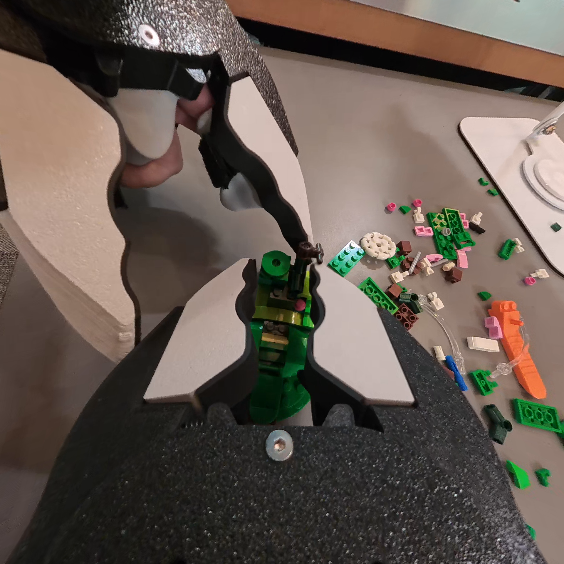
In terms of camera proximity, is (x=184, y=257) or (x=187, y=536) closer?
(x=187, y=536)

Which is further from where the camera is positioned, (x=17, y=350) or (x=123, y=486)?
(x=17, y=350)

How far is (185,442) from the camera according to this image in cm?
4.9

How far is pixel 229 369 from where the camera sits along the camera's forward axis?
2.69 inches

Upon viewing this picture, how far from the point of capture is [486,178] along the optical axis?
26.6cm

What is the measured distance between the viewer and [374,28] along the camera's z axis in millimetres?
276

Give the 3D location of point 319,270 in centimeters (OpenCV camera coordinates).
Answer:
(1.8, -0.5, 11.5)

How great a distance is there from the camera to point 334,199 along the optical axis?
21.3cm

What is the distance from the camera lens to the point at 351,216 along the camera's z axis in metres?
0.209

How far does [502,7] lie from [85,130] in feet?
1.973

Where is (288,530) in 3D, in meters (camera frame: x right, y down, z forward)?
(0.001, 0.041, 0.039)

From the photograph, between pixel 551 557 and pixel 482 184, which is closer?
pixel 551 557

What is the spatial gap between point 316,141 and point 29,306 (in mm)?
258

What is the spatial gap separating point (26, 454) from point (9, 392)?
0.032 m

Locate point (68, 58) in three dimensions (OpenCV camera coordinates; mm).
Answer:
(-67, -71, 75)

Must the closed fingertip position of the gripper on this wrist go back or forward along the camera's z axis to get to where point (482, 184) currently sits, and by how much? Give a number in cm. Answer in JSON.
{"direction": "forward", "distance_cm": 11.7}

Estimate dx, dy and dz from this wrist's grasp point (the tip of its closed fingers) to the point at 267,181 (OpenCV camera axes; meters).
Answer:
(-0.008, -0.039, -0.028)

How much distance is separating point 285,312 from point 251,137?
0.302 ft

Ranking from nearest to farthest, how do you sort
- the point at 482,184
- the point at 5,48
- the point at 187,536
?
the point at 187,536 < the point at 5,48 < the point at 482,184

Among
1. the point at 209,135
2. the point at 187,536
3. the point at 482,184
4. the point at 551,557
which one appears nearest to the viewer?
the point at 187,536

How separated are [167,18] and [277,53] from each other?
26.8 centimetres

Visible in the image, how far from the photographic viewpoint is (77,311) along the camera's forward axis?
70 mm

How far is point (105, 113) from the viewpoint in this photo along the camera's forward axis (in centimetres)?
7.3

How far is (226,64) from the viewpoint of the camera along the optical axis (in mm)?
99

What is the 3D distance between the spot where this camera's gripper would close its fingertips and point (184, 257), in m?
0.073

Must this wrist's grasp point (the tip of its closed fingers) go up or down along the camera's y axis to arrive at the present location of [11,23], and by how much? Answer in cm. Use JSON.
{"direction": "up", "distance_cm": 5.6}

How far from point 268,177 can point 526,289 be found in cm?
25.8
